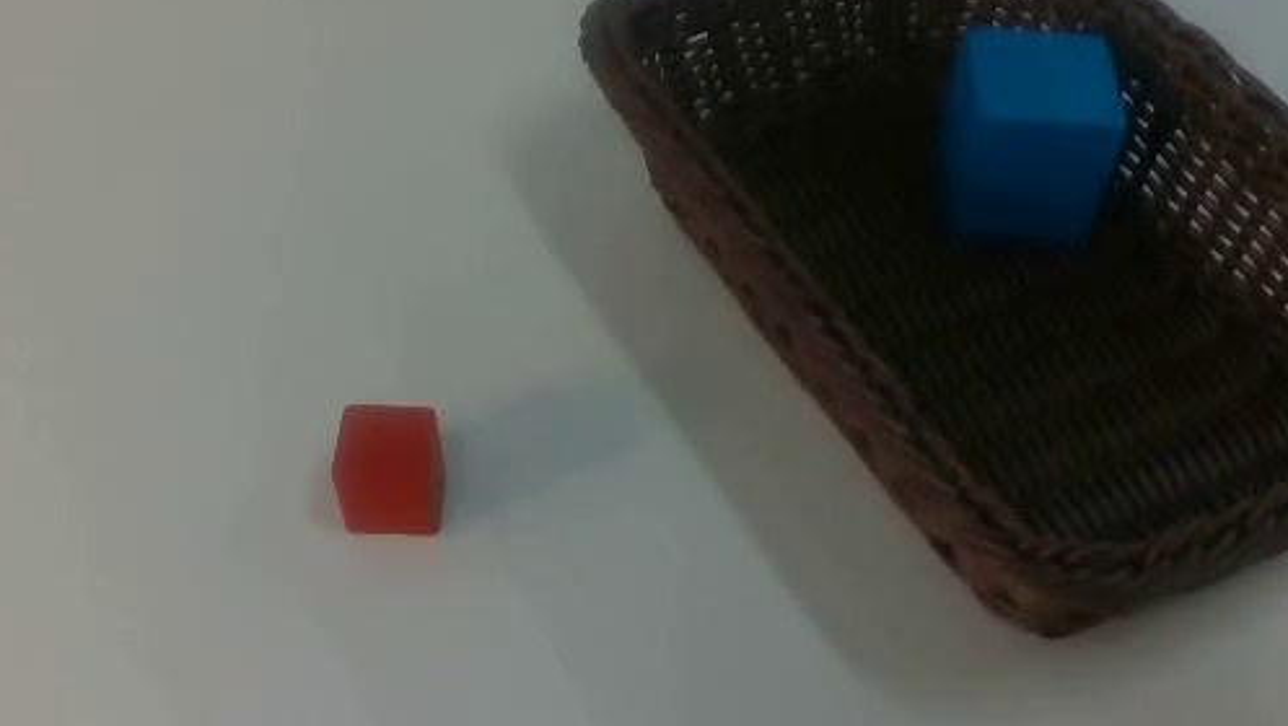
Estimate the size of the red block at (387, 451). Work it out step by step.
Actual size ≈ 3.9 cm
Opposite edges: (387, 405), (387, 532)
Size in pixels = 532 - 405 = 127 px
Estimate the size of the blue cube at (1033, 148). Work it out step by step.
Actual size ≈ 7.0 cm
Opposite edges: (1030, 239), (1037, 32)
Size in pixels = sqrt((1037 - 1030)^2 + (239 - 32)^2) = 207 px
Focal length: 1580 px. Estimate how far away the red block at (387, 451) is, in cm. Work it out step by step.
Depth = focal length * actual size / size in pixels = 1580 * 3.9 / 127 = 48.5 cm
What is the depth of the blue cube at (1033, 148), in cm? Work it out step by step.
Depth = focal length * actual size / size in pixels = 1580 * 7.0 / 207 = 53.4 cm
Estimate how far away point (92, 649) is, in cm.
46.7
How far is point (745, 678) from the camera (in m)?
0.46
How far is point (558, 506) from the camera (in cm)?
50.0
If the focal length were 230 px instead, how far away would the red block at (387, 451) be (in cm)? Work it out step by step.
Depth = focal length * actual size / size in pixels = 230 * 3.9 / 127 = 7.1 cm
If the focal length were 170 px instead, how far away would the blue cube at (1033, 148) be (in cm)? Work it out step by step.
Depth = focal length * actual size / size in pixels = 170 * 7.0 / 207 = 5.7 cm
